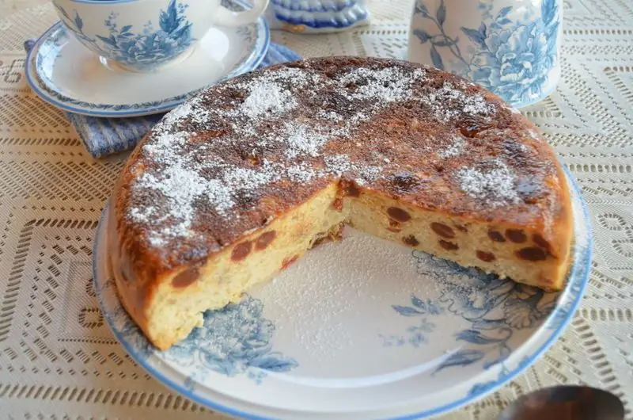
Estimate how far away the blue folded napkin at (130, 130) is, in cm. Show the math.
Endpoints: (25, 52), (299, 55)
True span ≈ 14.9 cm
Apparent span = √((299 − 25)² + (55 − 52)²) = 274 px
Focal length ≈ 890 px
Depth = focal length × true span / apparent span = 890 × 14.9 / 274 = 48.4 cm
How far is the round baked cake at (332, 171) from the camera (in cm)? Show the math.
Endpoints: (107, 235), (562, 168)
True span ≈ 21.8 cm
Apparent span = √((562 − 107)² + (235 − 168)²) = 460 px
Depth = focal length × true span / apparent span = 890 × 21.8 / 460 = 42.2 cm
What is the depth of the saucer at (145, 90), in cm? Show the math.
Endpoints: (24, 63), (261, 60)
True span ≈ 13.8 cm
Apparent span = √((261 − 24)² + (63 − 60)²) = 237 px
Depth = focal length × true span / apparent span = 890 × 13.8 / 237 = 51.8 cm
